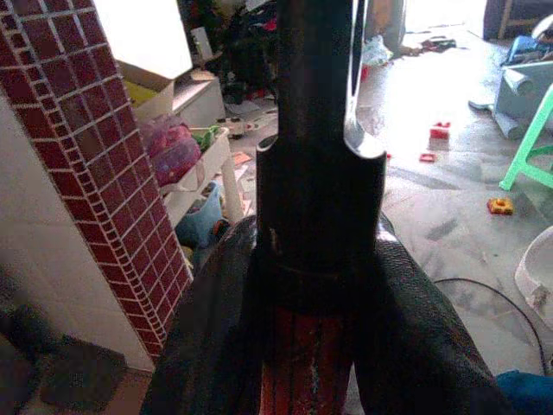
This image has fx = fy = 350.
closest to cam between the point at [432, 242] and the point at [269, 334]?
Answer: The point at [269, 334].
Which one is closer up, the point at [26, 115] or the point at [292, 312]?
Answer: The point at [292, 312].
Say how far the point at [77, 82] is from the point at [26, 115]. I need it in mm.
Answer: 84 mm.
